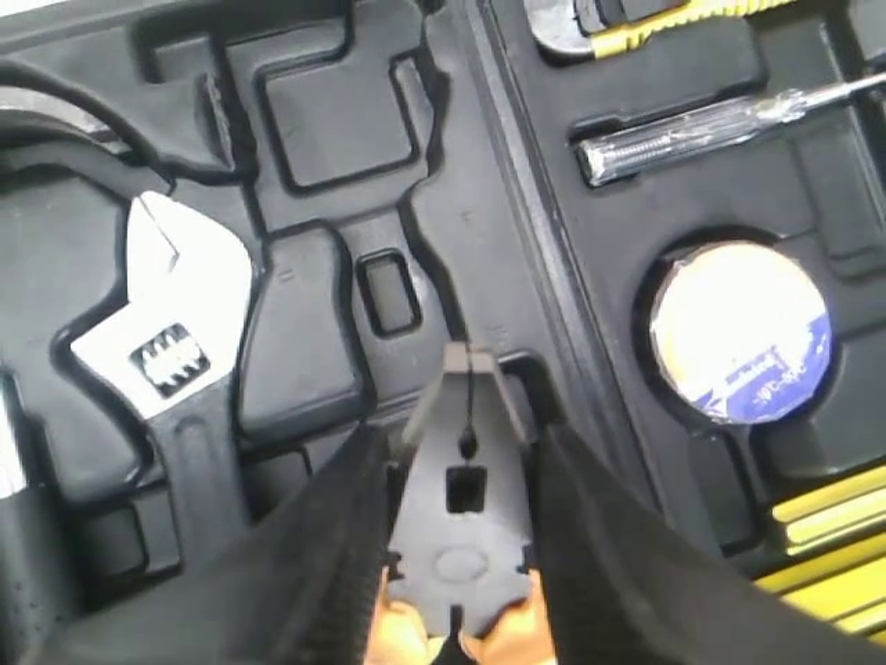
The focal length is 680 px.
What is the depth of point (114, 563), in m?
0.179
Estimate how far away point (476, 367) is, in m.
0.106
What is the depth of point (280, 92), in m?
0.215
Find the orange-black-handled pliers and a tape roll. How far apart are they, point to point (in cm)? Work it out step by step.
Orange-black-handled pliers: pixel (464, 517), depth ≈ 10.9 cm
Tape roll: pixel (741, 334), depth ≈ 19.3 cm
Offset in the image plane ≈ 8.5 cm
Depth offset = 19.3 - 10.9 = 8.4 cm
Total distance = √(offset in the image plane² + depth offset²) = √(8.5² + 8.4²) = 12.0 cm
